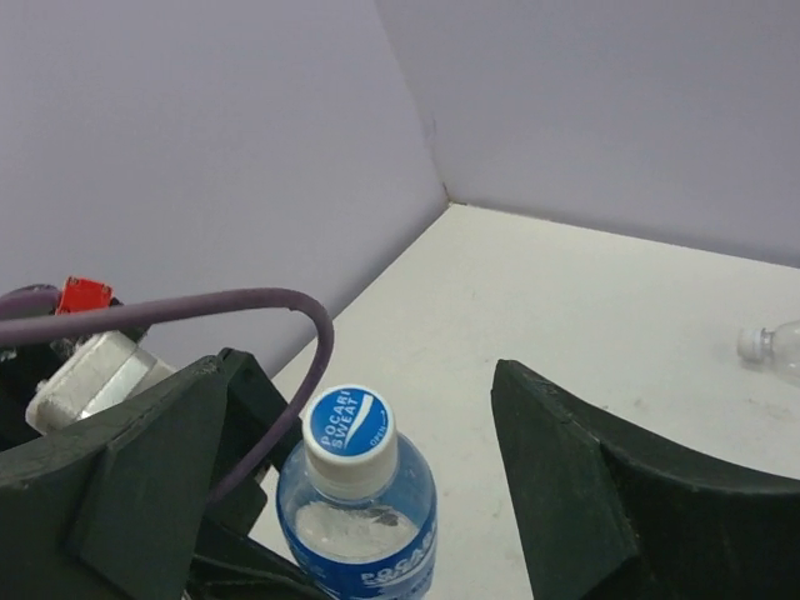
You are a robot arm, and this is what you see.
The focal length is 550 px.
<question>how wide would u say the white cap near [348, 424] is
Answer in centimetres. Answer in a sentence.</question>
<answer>The width across the white cap near [348, 424] works out to 3.0 centimetres.</answer>
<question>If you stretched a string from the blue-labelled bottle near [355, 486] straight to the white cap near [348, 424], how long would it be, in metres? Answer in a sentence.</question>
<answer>Measured point to point, the blue-labelled bottle near [355, 486] and the white cap near [348, 424] are 0.025 metres apart.</answer>
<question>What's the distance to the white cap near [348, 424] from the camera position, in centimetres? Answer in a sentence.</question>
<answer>In this image, the depth of the white cap near [348, 424] is roughly 17.1 centimetres.</answer>
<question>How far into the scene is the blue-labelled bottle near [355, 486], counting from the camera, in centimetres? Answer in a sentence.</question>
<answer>The blue-labelled bottle near [355, 486] has a depth from the camera of 18.1 centimetres.</answer>
